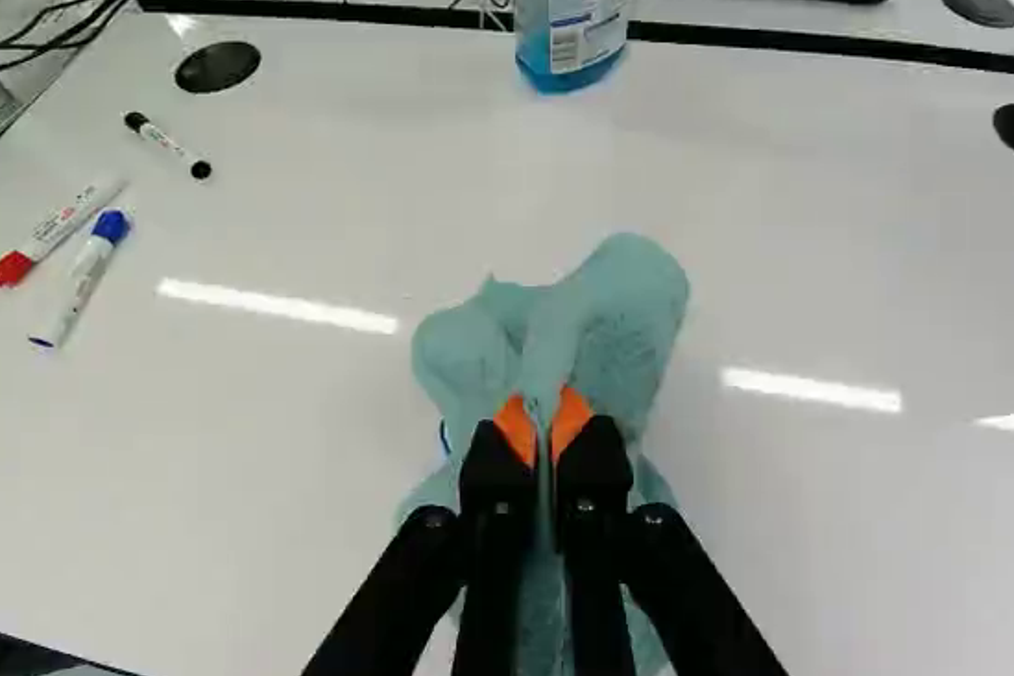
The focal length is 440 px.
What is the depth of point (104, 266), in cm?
35.3
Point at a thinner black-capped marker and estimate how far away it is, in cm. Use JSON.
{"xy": [135, 119], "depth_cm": 41.5}
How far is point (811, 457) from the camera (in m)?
0.27
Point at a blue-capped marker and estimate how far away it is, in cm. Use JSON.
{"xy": [109, 229], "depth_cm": 35.5}
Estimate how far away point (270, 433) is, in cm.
28.8
